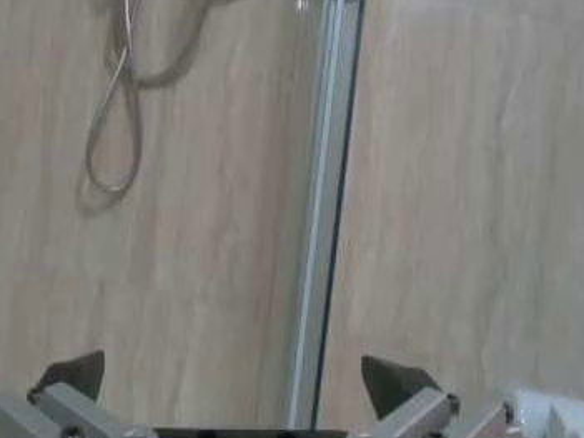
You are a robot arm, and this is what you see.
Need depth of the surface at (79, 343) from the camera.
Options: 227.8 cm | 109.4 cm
109.4 cm
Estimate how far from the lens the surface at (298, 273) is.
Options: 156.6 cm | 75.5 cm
75.5 cm
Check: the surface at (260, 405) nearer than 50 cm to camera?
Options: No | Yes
No
